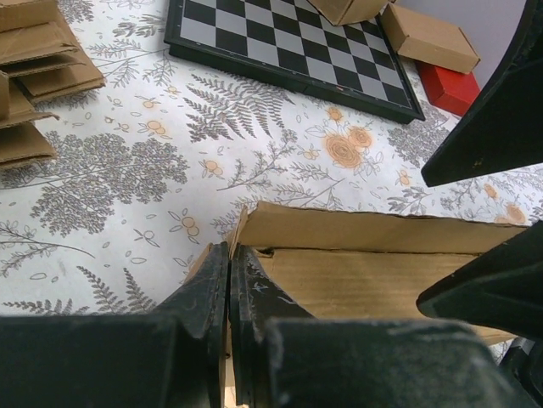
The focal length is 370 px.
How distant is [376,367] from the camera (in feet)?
0.102

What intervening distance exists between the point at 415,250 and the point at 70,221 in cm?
21.0

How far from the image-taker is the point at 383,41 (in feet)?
1.747

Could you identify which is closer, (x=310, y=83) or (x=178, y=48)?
(x=178, y=48)

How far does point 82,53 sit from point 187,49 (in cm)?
10.1

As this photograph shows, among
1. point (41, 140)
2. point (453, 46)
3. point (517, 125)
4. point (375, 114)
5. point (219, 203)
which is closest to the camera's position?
point (517, 125)

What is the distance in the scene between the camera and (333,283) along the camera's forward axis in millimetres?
172

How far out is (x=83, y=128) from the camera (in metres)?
0.273

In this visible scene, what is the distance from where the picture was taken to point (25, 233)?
215 mm

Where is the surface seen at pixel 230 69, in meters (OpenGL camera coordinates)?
(-0.044, 0.140, -0.378)

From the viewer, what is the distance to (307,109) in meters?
0.407

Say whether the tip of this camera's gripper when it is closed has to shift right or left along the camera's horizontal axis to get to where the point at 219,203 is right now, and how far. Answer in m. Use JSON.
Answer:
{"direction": "left", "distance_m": 0.027}

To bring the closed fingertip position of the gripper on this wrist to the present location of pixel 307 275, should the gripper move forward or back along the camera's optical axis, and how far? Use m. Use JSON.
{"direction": "forward", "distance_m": 0.020}

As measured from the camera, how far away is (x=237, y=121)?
1.151 feet

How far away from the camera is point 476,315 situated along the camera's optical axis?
0.511 feet

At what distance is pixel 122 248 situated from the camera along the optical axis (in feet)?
0.776

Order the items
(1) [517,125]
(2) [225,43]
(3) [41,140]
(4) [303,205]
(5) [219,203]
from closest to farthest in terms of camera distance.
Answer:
1. (1) [517,125]
2. (3) [41,140]
3. (5) [219,203]
4. (4) [303,205]
5. (2) [225,43]

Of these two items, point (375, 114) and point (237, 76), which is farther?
point (375, 114)

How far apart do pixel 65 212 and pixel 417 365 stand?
0.251 metres

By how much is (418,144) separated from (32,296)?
1.414 feet

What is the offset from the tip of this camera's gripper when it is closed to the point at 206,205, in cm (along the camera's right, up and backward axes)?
(-3.6, 1.9, -13.6)

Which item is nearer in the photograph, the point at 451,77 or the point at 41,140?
the point at 41,140

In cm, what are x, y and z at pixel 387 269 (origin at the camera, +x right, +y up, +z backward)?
(5.7, -3.3, -18.5)

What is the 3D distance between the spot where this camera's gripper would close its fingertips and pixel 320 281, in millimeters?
45

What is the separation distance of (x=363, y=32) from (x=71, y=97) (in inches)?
15.95

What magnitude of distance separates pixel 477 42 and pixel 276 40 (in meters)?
0.392

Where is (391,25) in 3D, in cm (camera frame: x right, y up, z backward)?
(16.9, 25.4, -53.4)
